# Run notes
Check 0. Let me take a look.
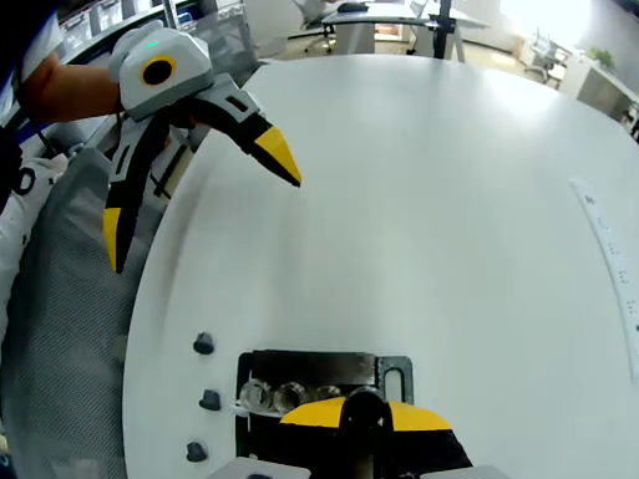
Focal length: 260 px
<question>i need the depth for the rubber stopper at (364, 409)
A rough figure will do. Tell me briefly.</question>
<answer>105 millimetres from the camera.</answer>
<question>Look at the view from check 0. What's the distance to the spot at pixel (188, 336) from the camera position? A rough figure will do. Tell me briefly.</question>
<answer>217 millimetres or so.</answer>
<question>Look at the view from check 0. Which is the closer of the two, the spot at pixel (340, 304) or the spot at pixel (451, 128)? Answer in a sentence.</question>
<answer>The spot at pixel (340, 304) is closest.</answer>
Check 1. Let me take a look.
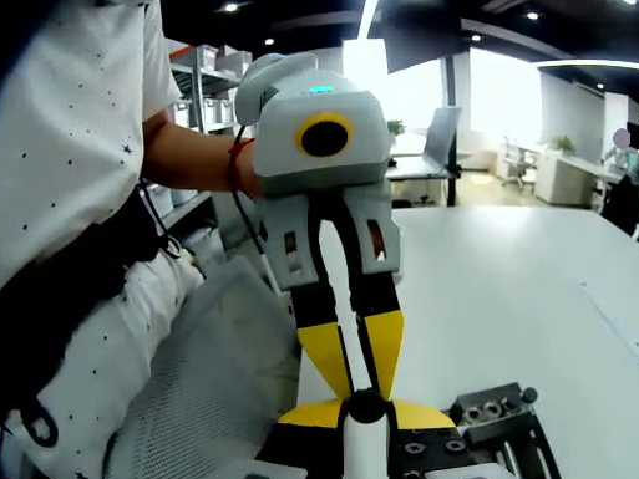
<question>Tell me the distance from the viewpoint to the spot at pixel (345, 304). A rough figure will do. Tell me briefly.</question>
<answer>Roughly 452 millimetres.</answer>
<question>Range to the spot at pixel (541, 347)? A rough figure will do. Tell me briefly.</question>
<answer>Somewhere near 270 millimetres.</answer>
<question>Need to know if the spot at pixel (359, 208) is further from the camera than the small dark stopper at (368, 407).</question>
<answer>Yes</answer>
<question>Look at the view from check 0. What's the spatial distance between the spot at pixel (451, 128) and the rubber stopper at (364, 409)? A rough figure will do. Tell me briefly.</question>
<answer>Estimated: 374 millimetres.</answer>
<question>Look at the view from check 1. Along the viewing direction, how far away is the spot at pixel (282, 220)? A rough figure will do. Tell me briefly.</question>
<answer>Approximately 156 millimetres.</answer>
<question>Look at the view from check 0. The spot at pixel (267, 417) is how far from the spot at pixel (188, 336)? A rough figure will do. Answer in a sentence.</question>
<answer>The distance is about 124 millimetres.</answer>
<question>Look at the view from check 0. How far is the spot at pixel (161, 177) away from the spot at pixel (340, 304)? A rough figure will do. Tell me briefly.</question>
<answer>~1657 millimetres</answer>
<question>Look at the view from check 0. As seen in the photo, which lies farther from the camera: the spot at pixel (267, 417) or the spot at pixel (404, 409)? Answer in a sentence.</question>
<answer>The spot at pixel (267, 417) is further.</answer>
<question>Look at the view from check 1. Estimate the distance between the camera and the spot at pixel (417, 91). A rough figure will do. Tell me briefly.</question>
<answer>Estimated at 3626 millimetres.</answer>
